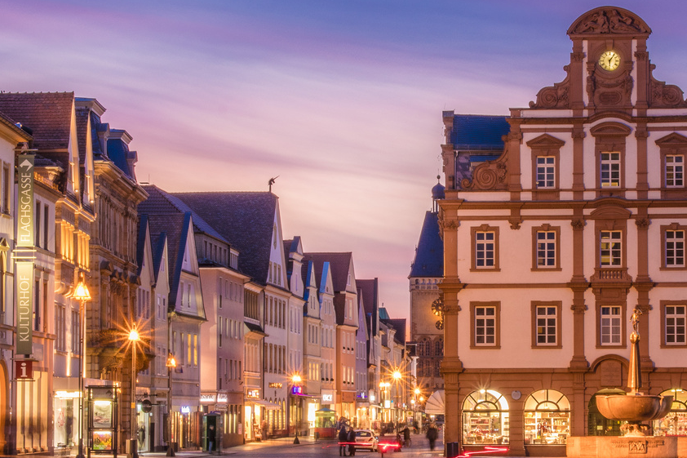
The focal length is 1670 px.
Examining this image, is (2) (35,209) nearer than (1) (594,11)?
Yes

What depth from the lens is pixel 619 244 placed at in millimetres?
71692

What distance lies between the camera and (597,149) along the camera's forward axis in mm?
71761

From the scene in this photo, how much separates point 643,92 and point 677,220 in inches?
226

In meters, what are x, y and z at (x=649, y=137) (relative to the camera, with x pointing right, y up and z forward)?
(13.22, 3.96, 71.72)

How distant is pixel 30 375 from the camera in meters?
56.0

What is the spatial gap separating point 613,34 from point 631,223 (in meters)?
8.18

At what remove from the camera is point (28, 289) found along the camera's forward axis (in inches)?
2262

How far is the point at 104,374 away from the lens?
7340cm

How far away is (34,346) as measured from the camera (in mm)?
60820

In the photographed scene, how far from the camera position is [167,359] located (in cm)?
7471

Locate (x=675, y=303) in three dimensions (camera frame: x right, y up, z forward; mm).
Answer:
(14324, -3213, 71516)

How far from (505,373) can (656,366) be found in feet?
21.4

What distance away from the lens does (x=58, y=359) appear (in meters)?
64.8

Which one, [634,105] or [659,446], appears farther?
[634,105]

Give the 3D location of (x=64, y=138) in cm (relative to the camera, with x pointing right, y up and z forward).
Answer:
(-1057, 344, 6445)

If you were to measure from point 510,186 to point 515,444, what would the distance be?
1110 centimetres

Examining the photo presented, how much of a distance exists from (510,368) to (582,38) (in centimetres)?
1455

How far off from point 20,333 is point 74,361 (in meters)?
10.7

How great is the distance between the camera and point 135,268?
263 feet

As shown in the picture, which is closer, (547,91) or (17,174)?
(17,174)
